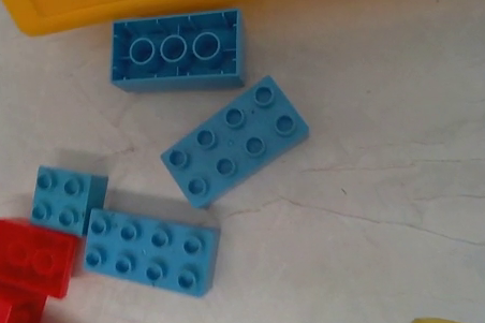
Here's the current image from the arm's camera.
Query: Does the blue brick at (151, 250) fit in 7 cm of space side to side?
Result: Yes
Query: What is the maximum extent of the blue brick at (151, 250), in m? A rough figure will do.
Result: 0.07
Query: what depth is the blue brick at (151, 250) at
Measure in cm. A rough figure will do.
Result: 20
